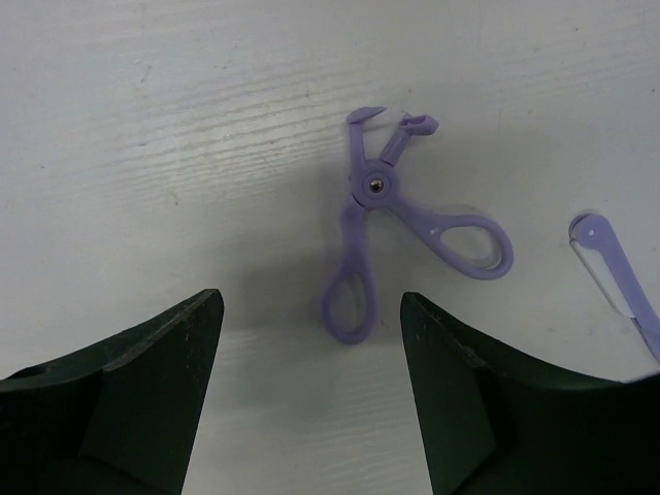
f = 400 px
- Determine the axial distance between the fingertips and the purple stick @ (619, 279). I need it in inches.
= 1.0
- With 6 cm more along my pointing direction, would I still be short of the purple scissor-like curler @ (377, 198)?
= No
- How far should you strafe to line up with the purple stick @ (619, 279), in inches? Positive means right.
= 5.5
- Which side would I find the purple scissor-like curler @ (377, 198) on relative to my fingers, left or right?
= right
